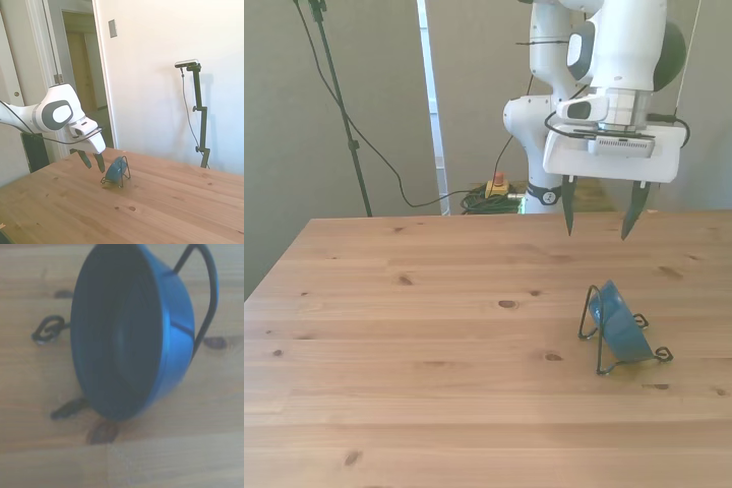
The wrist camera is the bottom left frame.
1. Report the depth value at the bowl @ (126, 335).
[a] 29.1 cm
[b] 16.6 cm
[a] 29.1 cm
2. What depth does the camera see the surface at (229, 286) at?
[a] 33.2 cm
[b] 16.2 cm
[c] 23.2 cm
[a] 33.2 cm
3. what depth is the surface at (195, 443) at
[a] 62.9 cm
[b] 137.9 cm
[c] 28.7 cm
[c] 28.7 cm
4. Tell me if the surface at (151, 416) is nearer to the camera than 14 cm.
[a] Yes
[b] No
[b] No
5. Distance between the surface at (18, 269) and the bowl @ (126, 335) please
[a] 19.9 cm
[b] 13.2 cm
[b] 13.2 cm
